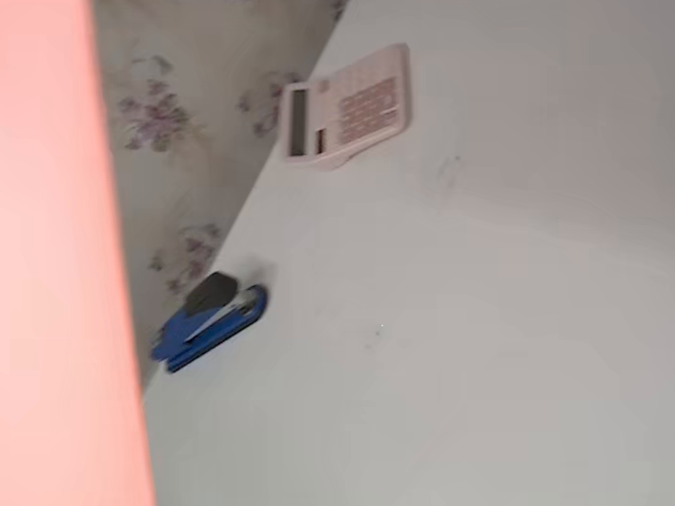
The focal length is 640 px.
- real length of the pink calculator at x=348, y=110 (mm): 150
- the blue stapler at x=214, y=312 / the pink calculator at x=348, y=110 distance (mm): 247
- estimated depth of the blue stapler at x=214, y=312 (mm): 669
